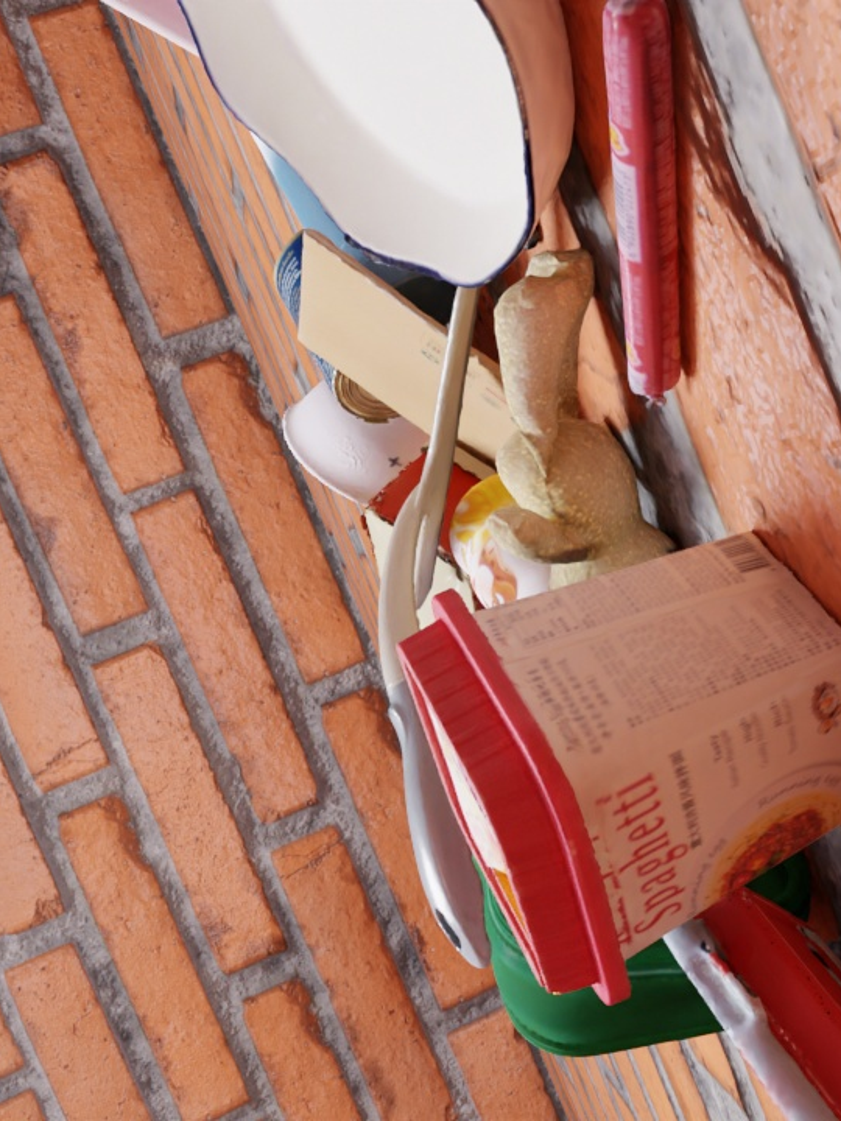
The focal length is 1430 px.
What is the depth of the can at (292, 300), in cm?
86.6
